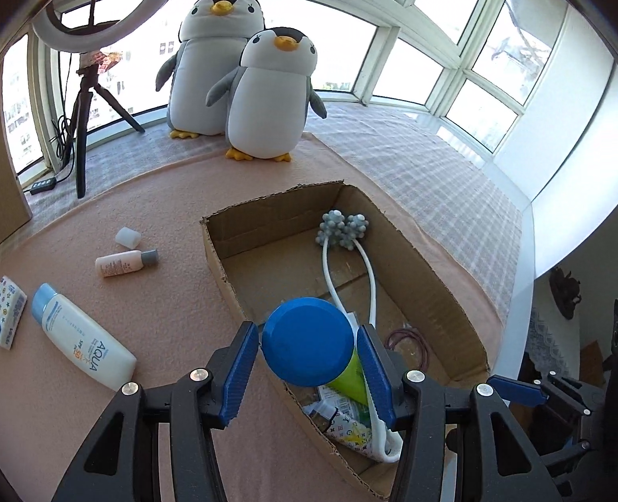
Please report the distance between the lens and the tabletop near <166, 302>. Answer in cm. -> ~19.9 cm
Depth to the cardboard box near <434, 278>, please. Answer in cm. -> ~21.9 cm
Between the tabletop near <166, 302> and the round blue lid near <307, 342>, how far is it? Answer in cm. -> ~15.9 cm
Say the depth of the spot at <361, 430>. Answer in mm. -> ~154 mm
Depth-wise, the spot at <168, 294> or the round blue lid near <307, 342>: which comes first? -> the round blue lid near <307, 342>
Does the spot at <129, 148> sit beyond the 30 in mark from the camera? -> no
